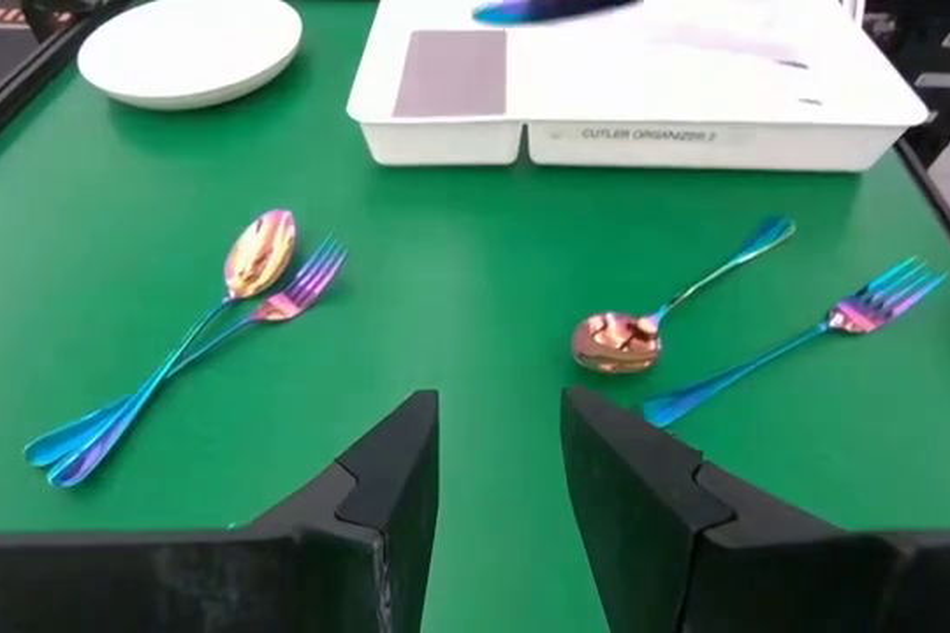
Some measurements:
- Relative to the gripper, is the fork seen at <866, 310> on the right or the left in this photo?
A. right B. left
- A.
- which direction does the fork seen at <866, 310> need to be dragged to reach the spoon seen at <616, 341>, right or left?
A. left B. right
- A.
